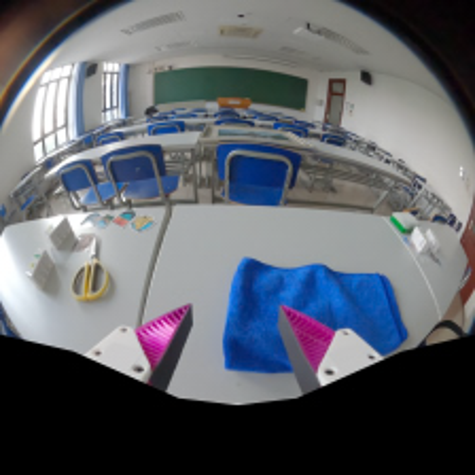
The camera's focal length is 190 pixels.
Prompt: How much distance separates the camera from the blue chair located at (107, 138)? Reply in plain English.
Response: The image puts the blue chair located at (107, 138) at a depth of 132.5 cm.

